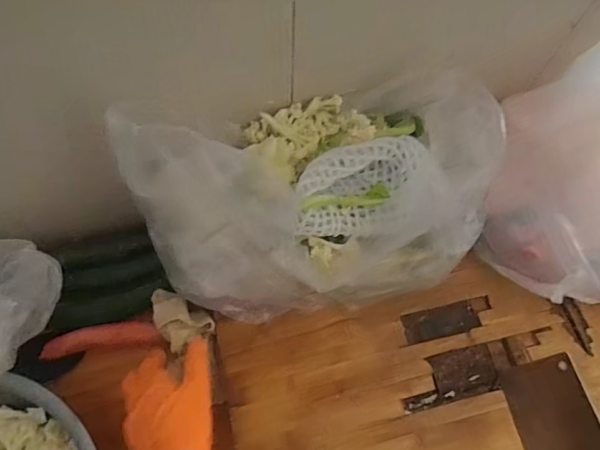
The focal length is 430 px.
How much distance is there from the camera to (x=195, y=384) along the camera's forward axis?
1.574 ft

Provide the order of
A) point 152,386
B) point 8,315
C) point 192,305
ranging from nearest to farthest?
point 8,315 < point 152,386 < point 192,305

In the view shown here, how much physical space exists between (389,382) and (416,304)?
0.112 metres

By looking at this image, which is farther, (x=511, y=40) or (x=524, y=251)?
(x=511, y=40)

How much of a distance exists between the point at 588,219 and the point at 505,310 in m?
0.167

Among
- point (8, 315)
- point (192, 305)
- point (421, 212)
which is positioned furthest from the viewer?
point (192, 305)

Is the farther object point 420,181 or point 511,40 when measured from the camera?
point 511,40

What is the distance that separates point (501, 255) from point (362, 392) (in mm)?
260

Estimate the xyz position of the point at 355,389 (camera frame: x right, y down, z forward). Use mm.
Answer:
(71, 211, 556)

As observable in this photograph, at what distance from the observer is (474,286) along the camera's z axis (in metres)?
0.623

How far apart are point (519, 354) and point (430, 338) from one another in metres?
0.121

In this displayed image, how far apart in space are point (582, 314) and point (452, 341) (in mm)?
196

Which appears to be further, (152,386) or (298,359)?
(298,359)

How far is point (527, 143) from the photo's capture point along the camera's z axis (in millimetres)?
584

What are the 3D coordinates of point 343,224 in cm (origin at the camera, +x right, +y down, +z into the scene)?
(5.2, 0.0, 51.9)

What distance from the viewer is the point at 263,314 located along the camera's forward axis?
1.905 ft

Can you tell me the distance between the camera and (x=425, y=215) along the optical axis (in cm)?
53.6

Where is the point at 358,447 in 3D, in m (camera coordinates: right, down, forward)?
(0.072, 0.272, 0.531)

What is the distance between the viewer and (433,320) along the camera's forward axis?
600 millimetres

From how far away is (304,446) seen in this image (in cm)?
53.1

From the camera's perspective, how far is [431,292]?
0.609m

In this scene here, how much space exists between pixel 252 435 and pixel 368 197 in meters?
0.326

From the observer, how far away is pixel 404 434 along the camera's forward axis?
0.535 meters
